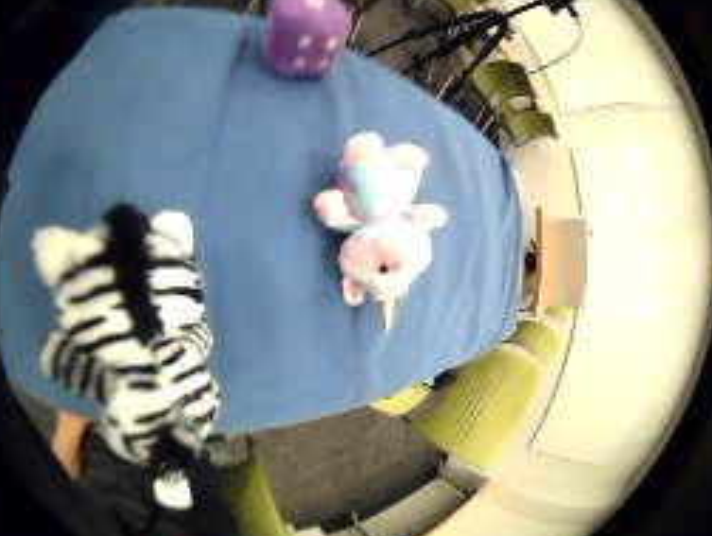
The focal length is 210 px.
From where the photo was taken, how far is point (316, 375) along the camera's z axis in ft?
0.687

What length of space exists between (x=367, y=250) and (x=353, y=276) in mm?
28

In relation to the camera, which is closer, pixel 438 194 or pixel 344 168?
pixel 344 168

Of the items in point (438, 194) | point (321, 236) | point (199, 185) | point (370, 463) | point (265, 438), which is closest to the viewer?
point (199, 185)

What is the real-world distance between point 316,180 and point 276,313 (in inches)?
5.26

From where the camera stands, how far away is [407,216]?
20.2 centimetres

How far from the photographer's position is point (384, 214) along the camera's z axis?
18.6cm

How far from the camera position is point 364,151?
0.553 feet

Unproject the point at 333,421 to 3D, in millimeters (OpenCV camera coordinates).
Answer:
(-123, 1010, 1209)

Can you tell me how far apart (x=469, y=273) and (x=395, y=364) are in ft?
0.675

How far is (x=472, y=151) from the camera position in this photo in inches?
14.49

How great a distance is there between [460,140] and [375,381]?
1.412ft

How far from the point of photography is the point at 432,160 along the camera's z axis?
11.77 inches

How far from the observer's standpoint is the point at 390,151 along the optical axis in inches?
7.38

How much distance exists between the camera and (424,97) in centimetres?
29.2

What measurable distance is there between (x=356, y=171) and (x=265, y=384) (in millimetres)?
215

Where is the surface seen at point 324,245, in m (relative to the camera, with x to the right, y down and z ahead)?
(-0.030, -0.022, 0.207)

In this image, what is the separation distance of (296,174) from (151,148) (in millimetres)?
133

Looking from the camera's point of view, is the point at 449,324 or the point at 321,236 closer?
the point at 321,236

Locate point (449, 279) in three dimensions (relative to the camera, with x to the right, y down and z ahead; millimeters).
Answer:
(148, 17, 326)

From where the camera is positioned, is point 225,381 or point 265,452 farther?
point 265,452

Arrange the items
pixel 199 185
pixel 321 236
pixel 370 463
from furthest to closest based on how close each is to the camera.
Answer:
1. pixel 370 463
2. pixel 321 236
3. pixel 199 185

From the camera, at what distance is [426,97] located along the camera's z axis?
0.296 meters
